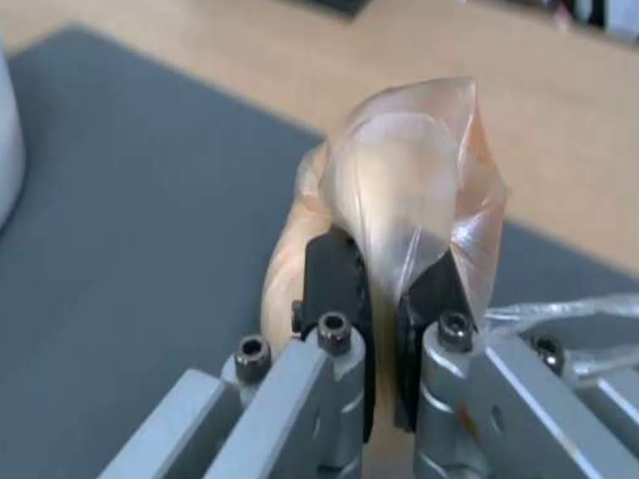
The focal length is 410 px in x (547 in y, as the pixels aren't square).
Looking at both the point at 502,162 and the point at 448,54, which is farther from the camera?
the point at 448,54

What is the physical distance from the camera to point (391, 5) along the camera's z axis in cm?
38.6

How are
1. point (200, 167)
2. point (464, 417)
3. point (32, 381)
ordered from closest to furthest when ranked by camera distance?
1. point (464, 417)
2. point (32, 381)
3. point (200, 167)

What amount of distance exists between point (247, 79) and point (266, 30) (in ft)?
0.206

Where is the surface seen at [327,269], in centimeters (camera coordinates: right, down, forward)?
(0.3, 0.6, 11.6)

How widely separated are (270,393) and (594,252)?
0.693ft

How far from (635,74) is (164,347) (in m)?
0.383

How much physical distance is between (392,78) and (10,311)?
0.258 m

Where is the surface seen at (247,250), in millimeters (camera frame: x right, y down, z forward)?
(-36, 4, 212)

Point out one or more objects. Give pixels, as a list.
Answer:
- beige plastic-wrapped ball [399, 180]

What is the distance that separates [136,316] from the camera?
19.0 centimetres

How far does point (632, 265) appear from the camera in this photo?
0.691 ft

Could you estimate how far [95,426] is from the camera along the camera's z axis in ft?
0.535

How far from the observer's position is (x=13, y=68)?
0.307 m

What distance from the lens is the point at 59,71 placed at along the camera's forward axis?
304 mm

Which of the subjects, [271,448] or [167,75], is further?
[167,75]

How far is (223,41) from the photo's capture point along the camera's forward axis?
13.27 inches

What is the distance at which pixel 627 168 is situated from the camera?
0.256 metres
